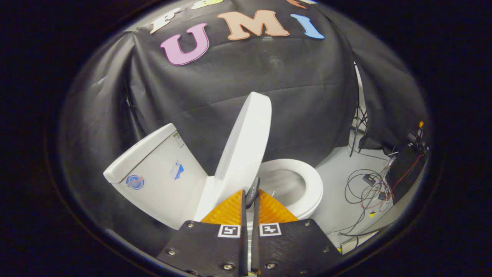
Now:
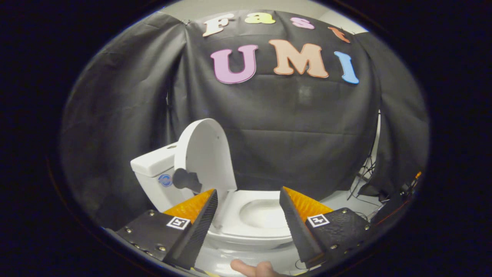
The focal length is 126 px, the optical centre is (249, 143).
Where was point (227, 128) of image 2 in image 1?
[195, 108]
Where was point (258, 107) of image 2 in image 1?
[221, 77]
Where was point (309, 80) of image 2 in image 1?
[270, 40]
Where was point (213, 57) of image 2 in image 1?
[163, 46]
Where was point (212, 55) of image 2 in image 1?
[162, 45]
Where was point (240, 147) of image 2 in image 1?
[216, 124]
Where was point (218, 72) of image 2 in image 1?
[171, 58]
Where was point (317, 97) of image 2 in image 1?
[283, 53]
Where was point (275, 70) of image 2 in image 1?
[229, 37]
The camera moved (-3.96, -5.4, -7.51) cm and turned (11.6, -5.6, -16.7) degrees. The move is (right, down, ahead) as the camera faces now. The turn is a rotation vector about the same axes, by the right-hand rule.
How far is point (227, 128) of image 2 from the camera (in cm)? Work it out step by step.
Match in image 1: (195, 108)
Lens distortion: too large to triangulate
Depth by eye ≈ 81.4 cm
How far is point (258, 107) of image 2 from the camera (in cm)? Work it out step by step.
Match in image 1: (221, 77)
Lens distortion: too large to triangulate
Depth by eye ≈ 75.1 cm
